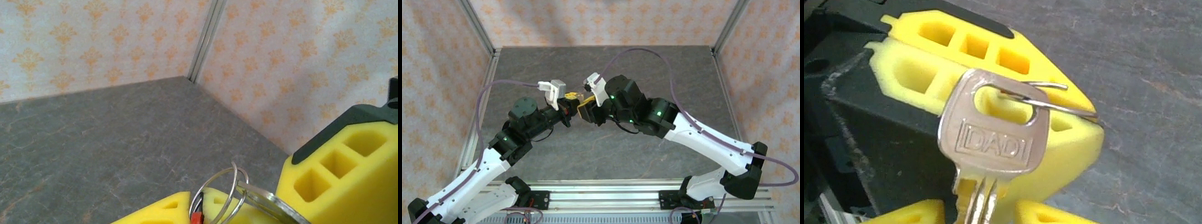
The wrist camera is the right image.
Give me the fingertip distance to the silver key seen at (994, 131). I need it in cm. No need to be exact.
3 cm
